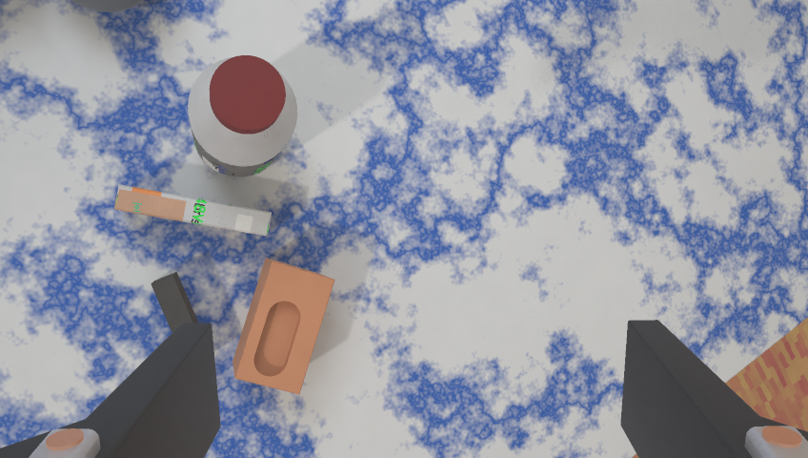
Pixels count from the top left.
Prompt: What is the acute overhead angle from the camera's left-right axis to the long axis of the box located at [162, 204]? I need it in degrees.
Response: 10

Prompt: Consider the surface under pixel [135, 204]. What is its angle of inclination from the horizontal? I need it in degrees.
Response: 0

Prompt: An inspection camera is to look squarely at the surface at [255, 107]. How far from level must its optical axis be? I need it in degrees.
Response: 90

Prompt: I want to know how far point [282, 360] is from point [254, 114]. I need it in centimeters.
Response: 15.1

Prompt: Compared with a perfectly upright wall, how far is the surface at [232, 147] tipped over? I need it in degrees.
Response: 23

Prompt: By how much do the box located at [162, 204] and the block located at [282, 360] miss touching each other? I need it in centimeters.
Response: 1.3

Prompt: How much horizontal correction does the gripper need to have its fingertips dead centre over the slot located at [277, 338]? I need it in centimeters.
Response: 2.8

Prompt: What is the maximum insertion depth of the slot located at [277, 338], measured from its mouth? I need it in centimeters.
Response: 0.8

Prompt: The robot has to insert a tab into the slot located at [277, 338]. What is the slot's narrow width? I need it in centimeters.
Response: 1.8

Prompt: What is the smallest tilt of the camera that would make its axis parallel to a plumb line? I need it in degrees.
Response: 15

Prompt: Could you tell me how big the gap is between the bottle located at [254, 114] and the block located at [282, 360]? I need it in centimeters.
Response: 4.8

